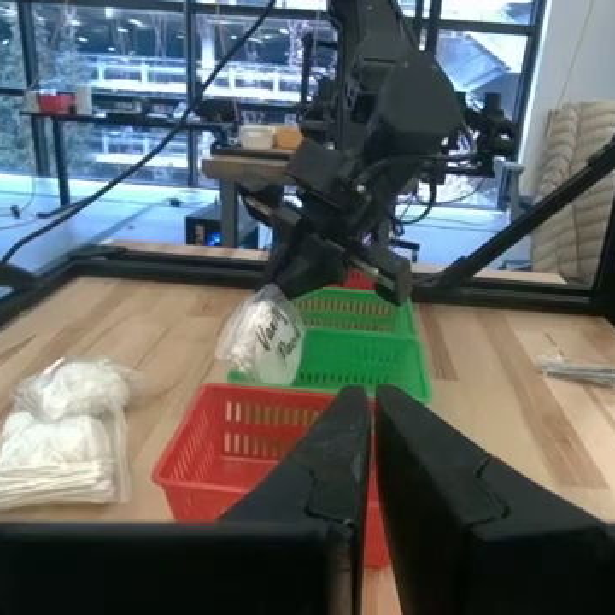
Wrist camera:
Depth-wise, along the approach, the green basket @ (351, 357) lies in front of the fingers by 37 centimeters.
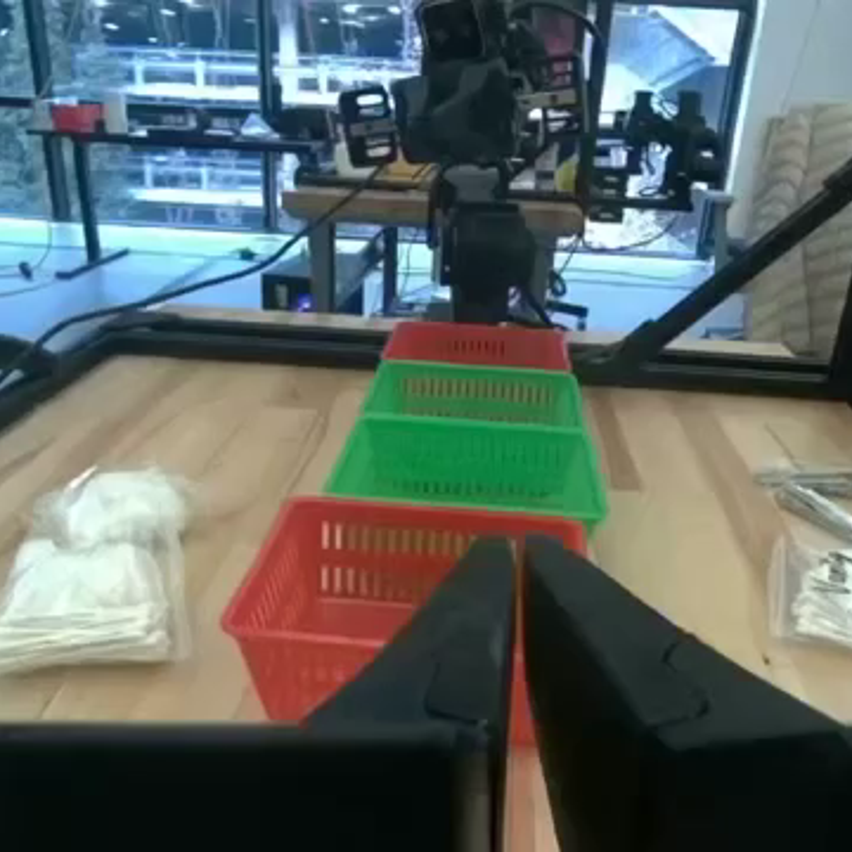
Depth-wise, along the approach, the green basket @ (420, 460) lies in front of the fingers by 38 centimeters.
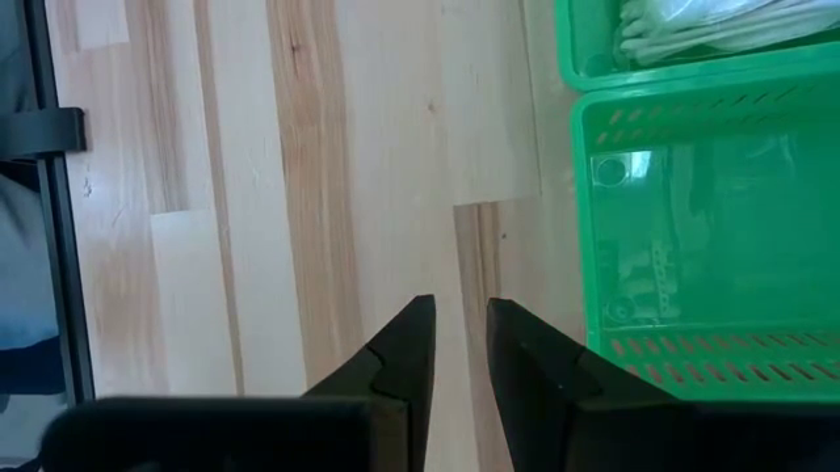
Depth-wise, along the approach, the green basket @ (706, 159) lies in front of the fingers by 10 centimeters.
